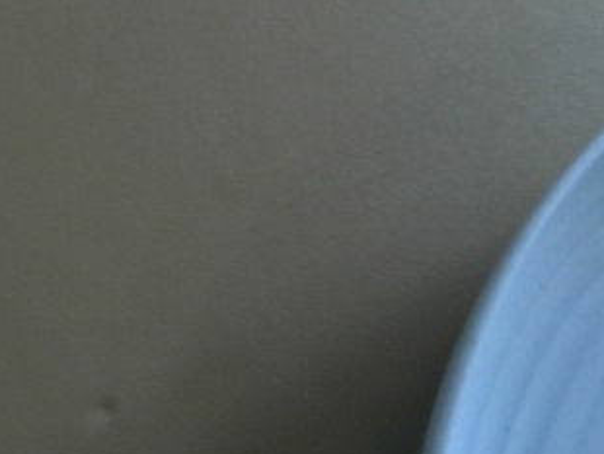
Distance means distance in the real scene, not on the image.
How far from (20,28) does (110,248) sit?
4.4 cm

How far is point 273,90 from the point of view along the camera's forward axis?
17.8cm

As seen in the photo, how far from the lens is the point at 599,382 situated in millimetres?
186

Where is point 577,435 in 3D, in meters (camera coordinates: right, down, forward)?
(0.056, 0.042, 0.184)

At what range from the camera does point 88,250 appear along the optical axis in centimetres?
16.7

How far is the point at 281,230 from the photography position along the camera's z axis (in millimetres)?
176

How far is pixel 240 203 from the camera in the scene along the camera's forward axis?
0.573 feet

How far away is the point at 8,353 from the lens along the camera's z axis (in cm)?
16.3

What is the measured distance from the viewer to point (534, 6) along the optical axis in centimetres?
19.4

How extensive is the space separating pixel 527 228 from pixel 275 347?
55 millimetres

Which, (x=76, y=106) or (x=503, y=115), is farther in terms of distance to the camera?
(x=503, y=115)

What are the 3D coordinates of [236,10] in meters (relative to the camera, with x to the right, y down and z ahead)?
(-0.013, -0.043, 0.177)

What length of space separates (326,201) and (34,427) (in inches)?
2.63

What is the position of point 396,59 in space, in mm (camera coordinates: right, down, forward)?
(19, -35, 185)

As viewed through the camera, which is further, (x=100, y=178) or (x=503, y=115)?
(x=503, y=115)

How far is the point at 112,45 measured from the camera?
17.0cm

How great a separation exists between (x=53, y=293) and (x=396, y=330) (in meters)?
0.065

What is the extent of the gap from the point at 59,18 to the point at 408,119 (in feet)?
0.232

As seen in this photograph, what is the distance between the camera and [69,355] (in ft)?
0.543

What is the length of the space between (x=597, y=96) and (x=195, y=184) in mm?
91

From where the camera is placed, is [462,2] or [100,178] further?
[462,2]
